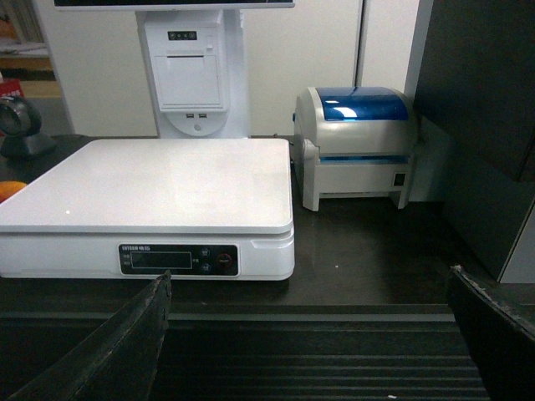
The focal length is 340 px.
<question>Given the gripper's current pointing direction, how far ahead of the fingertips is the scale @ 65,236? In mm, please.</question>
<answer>Estimated 224 mm.</answer>
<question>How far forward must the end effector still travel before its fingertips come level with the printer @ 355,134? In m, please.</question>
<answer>Looks like 0.404 m.</answer>
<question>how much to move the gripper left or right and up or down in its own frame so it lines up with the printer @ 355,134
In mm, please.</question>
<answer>It's 106 mm right and 83 mm down.</answer>
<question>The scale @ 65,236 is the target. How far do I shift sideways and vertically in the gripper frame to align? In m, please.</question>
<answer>Move the gripper 0.240 m left and 0.142 m down.</answer>
